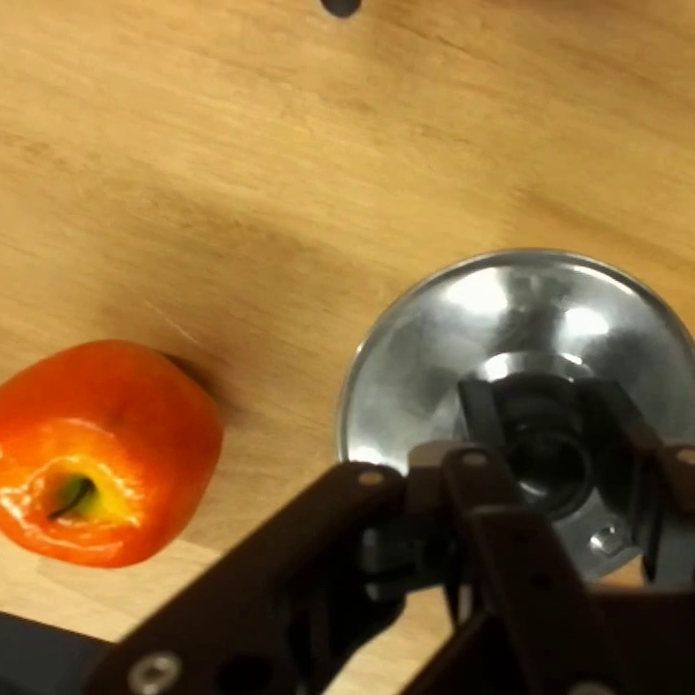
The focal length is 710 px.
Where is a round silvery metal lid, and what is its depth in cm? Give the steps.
Position in the image: (529, 310)
Opposite edges: (348, 372), (690, 338)
Span in pixels = sqrt((690 - 348)^2 + (372 - 338)^2) = 344 px
Actual span: about 8.8 cm
Distance = focal length * actual span / span in pixels = 710 * 8.8 / 344 = 18.2 cm
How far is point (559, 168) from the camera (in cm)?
26.3
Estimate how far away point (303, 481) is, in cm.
31.6
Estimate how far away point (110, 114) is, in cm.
26.1
